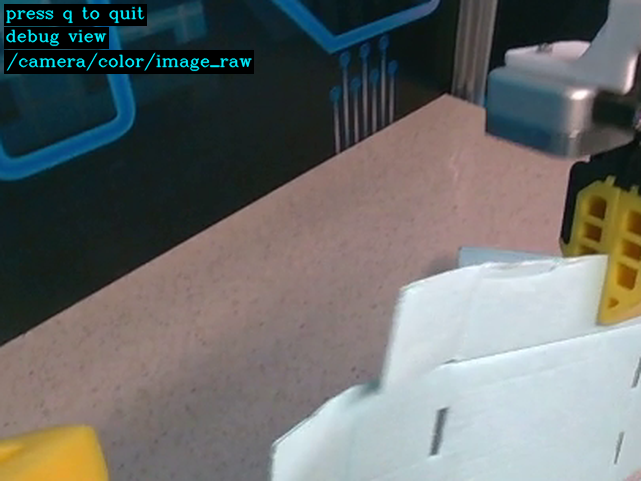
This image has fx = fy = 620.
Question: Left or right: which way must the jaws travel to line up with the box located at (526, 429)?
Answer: right

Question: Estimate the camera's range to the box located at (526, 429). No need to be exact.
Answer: 26 centimetres

